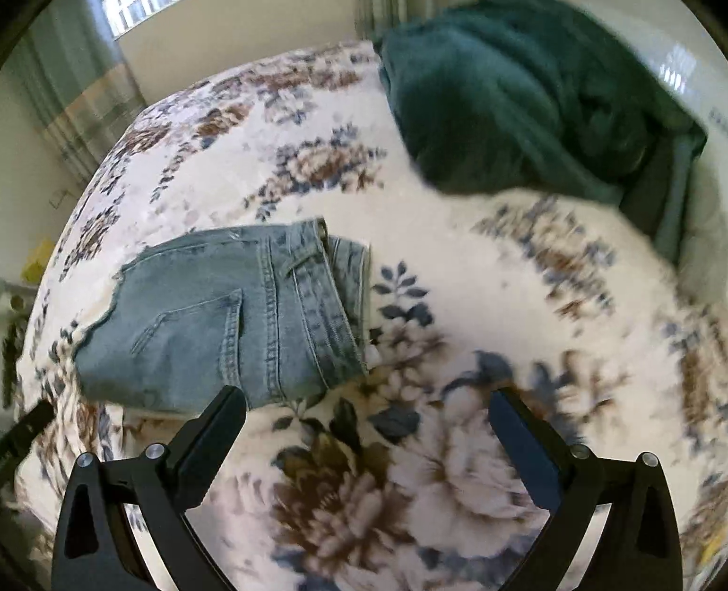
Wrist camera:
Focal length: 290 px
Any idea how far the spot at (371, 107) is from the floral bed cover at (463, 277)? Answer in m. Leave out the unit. 0.458
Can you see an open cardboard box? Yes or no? No.
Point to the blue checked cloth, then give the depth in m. No blue checked cloth in this image.
